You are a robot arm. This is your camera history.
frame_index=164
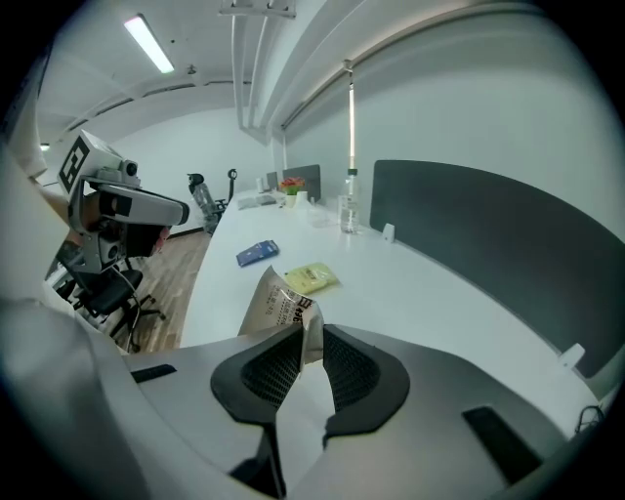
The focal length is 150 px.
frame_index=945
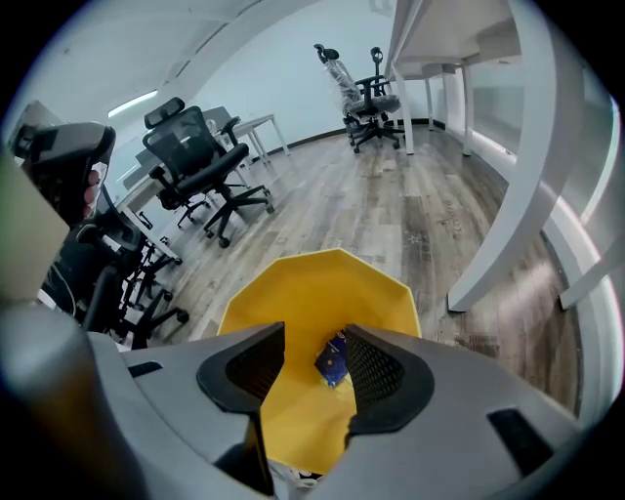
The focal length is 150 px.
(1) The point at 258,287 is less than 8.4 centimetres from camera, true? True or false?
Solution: false
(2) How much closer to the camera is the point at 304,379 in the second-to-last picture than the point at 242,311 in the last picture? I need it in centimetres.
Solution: 3.6
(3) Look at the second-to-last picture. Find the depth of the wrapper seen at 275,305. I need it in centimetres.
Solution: 12.3
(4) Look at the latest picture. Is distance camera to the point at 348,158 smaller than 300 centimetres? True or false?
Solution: true
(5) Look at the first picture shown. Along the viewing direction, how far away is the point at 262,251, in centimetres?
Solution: 39.8
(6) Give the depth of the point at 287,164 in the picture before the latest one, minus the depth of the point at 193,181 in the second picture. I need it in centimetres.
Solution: 163.8
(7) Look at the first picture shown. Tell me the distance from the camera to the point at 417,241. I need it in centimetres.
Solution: 36.2
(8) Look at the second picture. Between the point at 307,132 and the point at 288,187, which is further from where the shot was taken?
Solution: point at 307,132
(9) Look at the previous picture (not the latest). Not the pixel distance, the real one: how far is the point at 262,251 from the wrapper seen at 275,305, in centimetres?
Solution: 29.9
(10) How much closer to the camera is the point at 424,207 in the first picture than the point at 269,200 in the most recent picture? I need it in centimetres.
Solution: 81.5
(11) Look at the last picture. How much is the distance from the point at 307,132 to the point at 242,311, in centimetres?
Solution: 334.2
